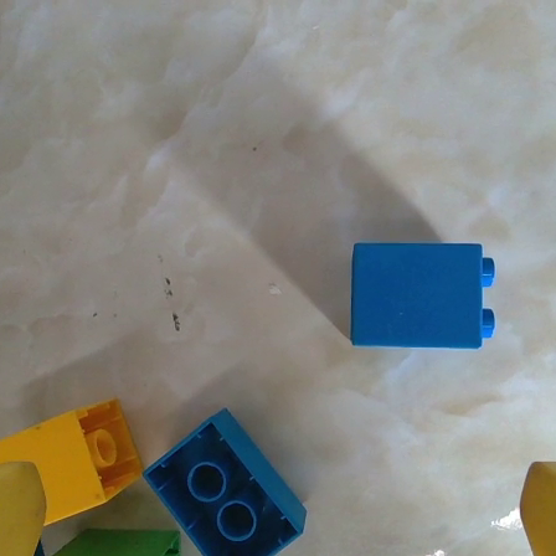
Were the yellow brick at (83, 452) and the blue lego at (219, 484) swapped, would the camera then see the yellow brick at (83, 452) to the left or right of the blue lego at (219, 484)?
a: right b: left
a

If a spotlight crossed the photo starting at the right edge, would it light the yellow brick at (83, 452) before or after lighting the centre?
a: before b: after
b

